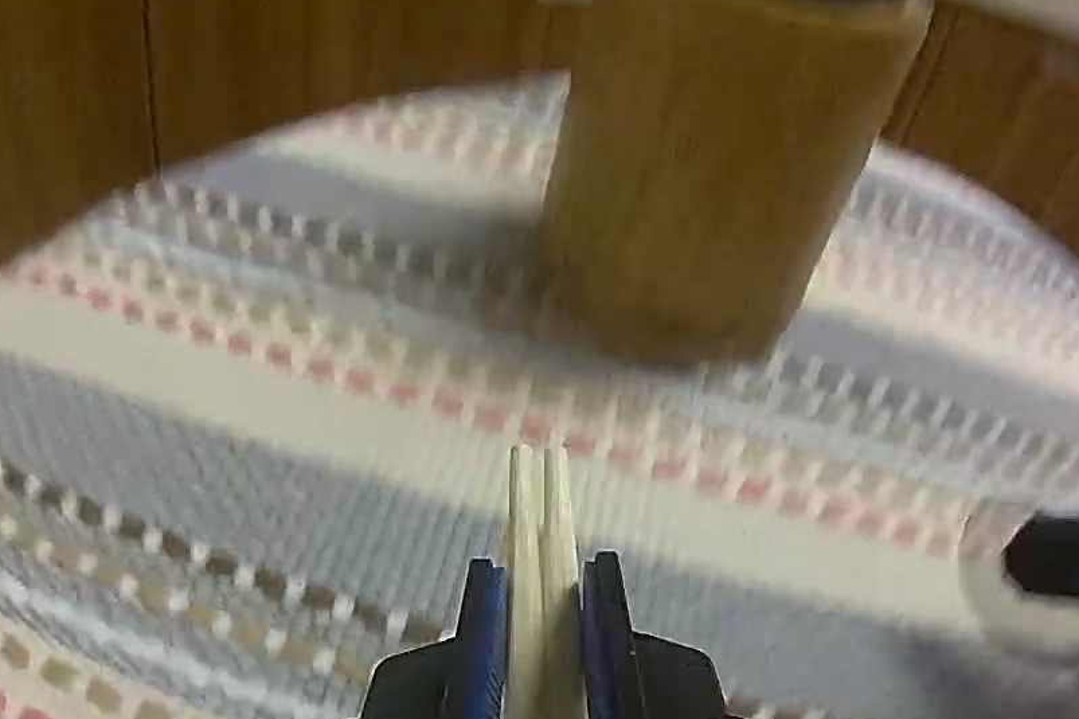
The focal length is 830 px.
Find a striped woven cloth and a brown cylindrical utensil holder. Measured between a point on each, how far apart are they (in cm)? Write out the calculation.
Striped woven cloth: pixel (128, 526), depth ≈ 18.8 cm
Brown cylindrical utensil holder: pixel (724, 113), depth ≈ 19.9 cm
Offset in the image plane ≈ 18.4 cm
Depth offset = 19.9 − 18.8 = 1.1 cm
Distance = √(offset in the image plane² + depth offset²) = √(18.4² + 1.1²) = 18.4 cm
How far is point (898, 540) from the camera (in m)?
0.23
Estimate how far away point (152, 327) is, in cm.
23.3
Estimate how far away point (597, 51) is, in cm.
21.5
